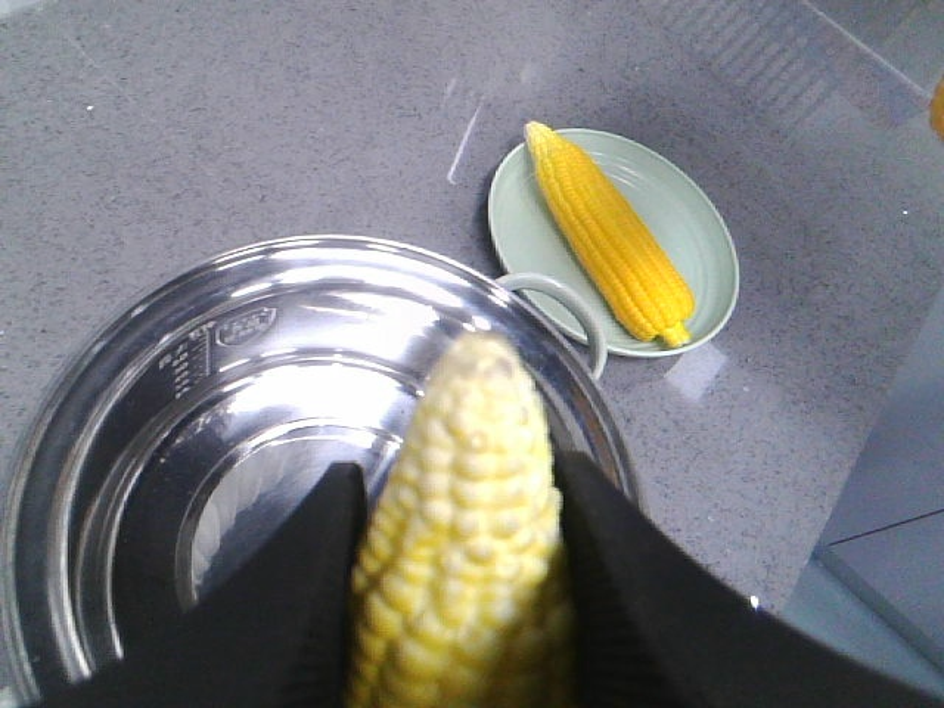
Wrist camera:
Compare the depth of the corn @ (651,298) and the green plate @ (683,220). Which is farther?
green plate

